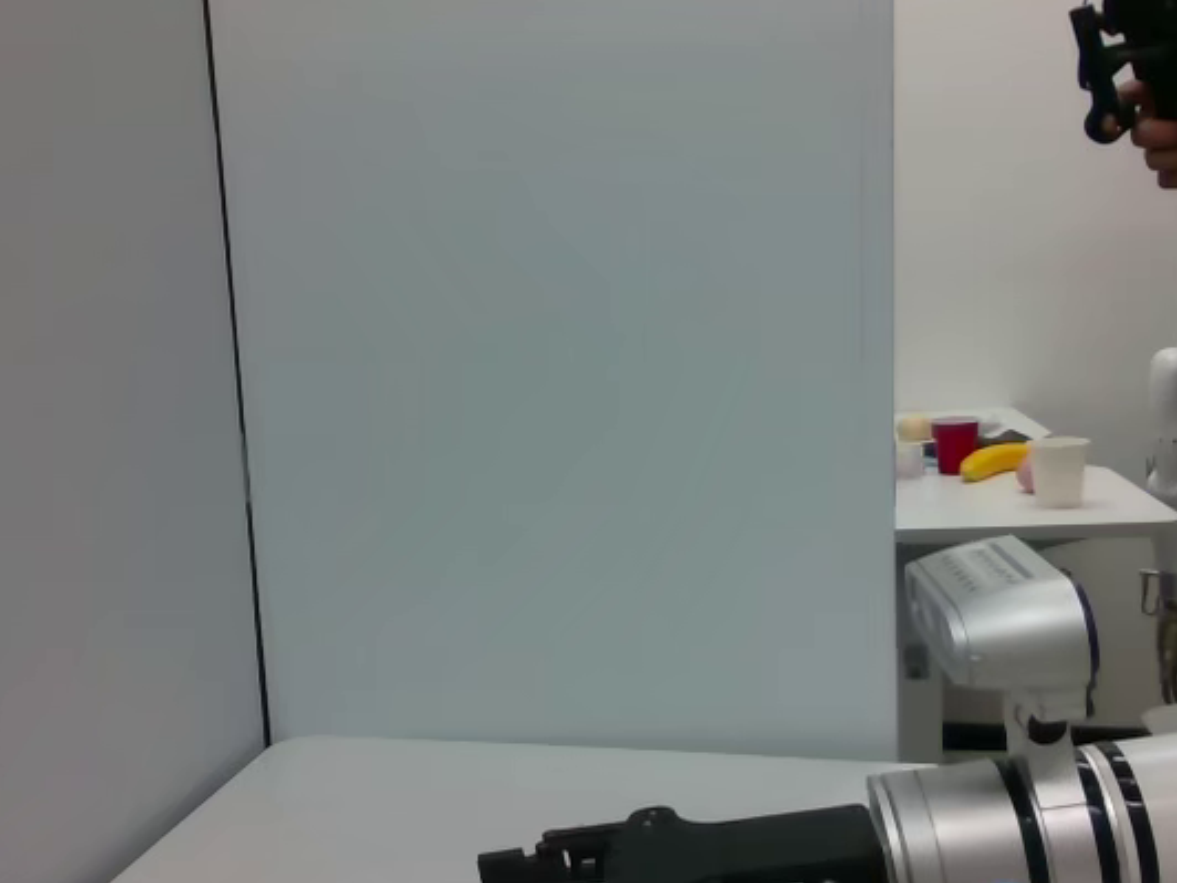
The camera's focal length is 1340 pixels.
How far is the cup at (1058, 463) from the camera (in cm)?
167.5
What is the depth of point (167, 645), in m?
0.76
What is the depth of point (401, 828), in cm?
73.3
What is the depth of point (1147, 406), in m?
2.26
